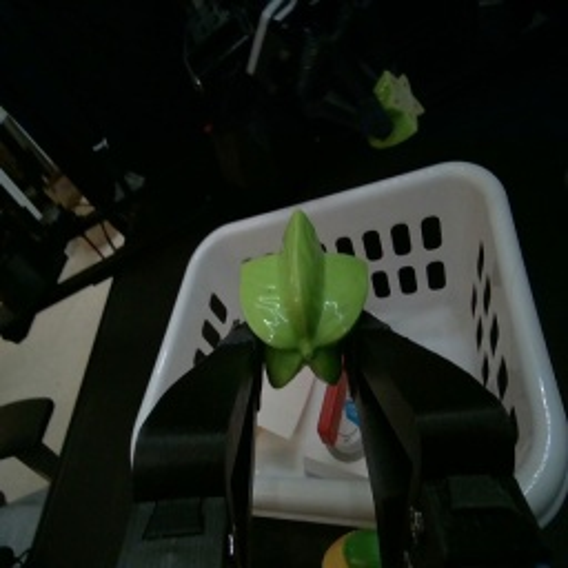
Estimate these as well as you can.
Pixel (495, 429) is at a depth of 7 centimeters.
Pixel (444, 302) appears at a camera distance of 32 centimeters.
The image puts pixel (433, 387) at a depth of 8 centimeters.
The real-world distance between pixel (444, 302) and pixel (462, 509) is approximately 28 centimeters.
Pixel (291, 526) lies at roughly 28 centimeters from the camera.
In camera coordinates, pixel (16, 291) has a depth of 60 centimeters.
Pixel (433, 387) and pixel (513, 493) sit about 2 centimeters from each other.
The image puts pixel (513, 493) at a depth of 7 centimeters.
